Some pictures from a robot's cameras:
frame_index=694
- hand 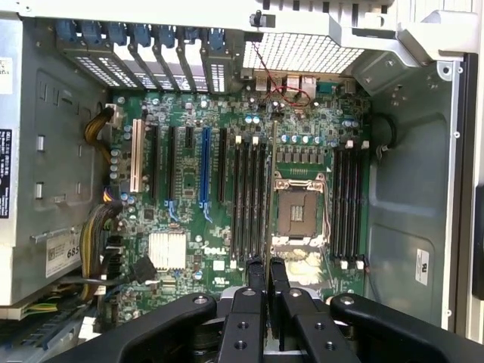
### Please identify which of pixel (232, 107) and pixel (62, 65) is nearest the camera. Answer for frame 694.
pixel (62, 65)

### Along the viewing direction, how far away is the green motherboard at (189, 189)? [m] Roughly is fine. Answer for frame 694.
0.37 metres, roughly.

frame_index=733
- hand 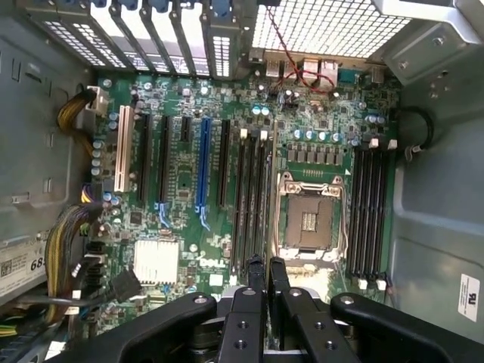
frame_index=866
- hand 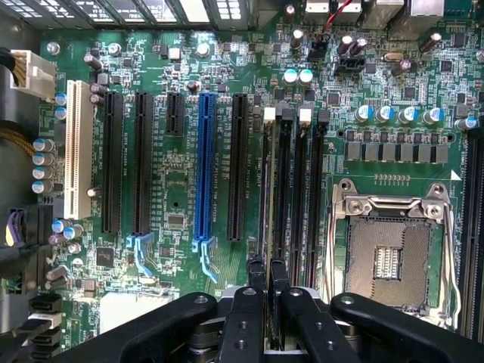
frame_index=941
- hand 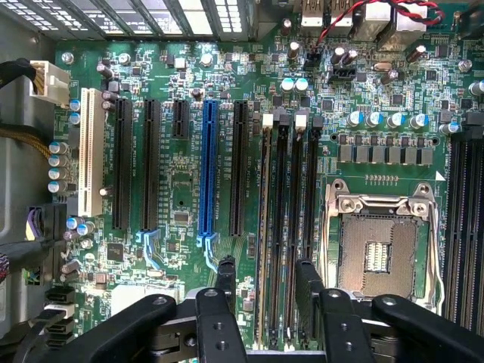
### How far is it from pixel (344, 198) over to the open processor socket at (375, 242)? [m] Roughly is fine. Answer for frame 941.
My estimate is 0.04 metres.

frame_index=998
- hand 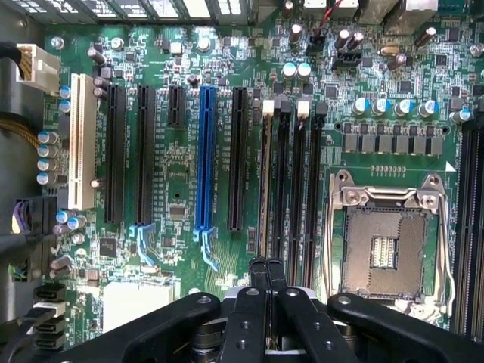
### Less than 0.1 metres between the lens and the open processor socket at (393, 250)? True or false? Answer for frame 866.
False

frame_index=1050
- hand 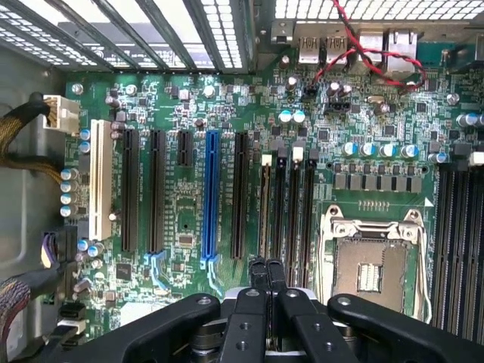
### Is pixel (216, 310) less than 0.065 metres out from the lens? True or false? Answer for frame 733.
False

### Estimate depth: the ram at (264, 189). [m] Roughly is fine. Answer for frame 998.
I'd say 0.19 metres.

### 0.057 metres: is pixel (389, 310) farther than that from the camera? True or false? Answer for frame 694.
True

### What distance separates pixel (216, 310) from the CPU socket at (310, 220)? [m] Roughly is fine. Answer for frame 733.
Just about 0.23 metres.

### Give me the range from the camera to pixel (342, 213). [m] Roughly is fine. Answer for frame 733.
Roughly 0.32 metres from the viewpoint.

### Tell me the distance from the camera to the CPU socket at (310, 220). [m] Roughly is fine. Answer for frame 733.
I'd estimate 0.32 metres.

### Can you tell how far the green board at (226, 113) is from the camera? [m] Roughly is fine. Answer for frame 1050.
It's 0.22 metres away.

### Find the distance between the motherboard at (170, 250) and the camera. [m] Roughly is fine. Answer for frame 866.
Approximately 0.19 metres.

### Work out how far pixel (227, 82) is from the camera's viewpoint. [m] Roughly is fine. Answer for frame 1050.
Around 0.21 metres.

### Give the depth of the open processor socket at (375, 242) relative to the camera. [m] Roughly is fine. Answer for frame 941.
I'd estimate 0.20 metres.

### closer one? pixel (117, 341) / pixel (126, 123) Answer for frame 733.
Pixel (117, 341) sits closer.

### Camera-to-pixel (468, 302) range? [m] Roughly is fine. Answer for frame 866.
Looks like 0.18 metres.

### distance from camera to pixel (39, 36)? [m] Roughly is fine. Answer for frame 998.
About 0.20 metres from the camera.

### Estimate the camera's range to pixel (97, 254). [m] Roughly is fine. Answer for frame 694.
Depth: 0.29 metres.

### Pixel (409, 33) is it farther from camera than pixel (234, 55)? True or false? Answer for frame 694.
False

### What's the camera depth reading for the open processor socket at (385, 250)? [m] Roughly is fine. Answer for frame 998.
About 0.19 metres from the camera.

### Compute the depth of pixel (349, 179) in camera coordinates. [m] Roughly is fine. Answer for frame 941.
Around 0.20 metres.

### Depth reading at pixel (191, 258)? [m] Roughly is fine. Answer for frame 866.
It's roughly 0.19 metres from the lens.

